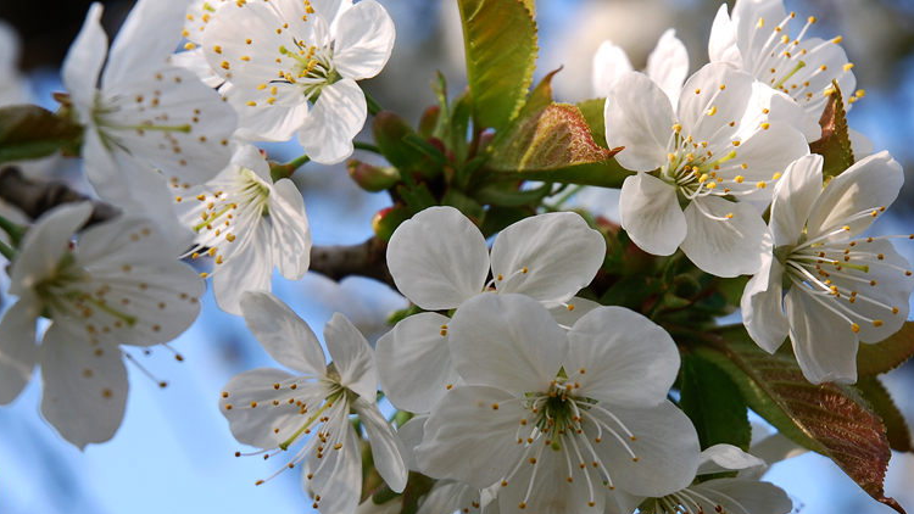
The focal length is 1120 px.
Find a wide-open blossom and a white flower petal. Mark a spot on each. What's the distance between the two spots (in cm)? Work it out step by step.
Wide-open blossom: at (557, 418), depth ≈ 13.0 cm
White flower petal: at (82, 386), depth ≈ 12.3 cm
Gap across the image ≈ 5.3 cm
Depth gap = 13.0 - 12.3 = 0.7 cm
Straight-line distance = sqrt(gap across the image^2 + depth gap^2) = sqrt(5.3^2 + 0.7^2) = 5.3 cm
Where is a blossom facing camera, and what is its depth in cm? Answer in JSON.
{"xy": [830, 268], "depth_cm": 13.8}
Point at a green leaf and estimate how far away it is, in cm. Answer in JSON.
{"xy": [494, 22], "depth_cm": 13.9}
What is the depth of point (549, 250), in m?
0.127
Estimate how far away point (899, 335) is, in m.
0.144
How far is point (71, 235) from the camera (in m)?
0.114
